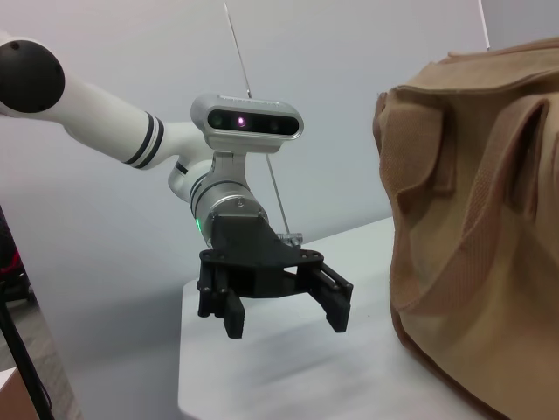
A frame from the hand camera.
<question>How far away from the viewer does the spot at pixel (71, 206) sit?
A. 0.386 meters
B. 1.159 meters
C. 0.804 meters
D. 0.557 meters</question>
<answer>C</answer>
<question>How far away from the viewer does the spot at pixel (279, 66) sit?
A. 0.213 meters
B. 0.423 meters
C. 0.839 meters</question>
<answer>C</answer>
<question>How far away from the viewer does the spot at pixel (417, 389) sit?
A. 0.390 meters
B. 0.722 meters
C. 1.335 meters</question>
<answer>A</answer>
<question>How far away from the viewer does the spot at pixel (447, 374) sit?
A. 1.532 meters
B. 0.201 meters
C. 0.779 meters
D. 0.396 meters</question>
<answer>D</answer>
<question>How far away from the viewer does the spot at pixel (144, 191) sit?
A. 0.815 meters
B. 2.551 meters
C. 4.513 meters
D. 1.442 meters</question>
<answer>A</answer>
